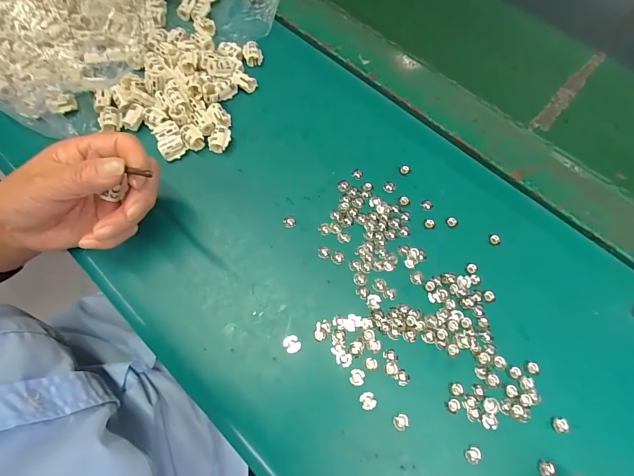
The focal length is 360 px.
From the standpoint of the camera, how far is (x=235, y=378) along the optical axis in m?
0.26

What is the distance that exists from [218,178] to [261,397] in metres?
0.18

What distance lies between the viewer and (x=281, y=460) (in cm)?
24.4

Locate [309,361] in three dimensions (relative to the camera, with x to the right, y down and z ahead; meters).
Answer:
(-0.005, 0.090, 0.264)

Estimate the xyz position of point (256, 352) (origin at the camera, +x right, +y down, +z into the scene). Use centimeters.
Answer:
(-4.4, 8.4, 26.5)

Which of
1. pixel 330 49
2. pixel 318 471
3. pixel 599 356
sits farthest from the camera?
pixel 330 49

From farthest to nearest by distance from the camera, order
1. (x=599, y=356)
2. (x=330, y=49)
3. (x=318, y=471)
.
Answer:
(x=330, y=49)
(x=599, y=356)
(x=318, y=471)

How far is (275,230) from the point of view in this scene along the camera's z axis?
0.31 m

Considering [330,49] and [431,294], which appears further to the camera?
[330,49]

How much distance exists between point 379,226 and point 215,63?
216mm

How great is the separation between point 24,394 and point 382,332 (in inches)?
9.21

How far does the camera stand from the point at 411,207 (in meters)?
0.31

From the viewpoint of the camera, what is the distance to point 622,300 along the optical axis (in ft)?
0.92

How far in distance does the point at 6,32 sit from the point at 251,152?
0.26 m

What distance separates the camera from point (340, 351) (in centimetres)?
26.6

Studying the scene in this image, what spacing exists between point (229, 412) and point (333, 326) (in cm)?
9.5

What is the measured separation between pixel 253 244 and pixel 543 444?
0.824ft

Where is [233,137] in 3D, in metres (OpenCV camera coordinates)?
(-0.077, -0.093, 0.336)

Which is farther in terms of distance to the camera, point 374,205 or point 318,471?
point 374,205

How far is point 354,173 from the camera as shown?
0.33 metres

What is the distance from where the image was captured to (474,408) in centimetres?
25.2

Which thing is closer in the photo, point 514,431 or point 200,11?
point 514,431

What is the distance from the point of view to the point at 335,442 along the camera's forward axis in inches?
9.69
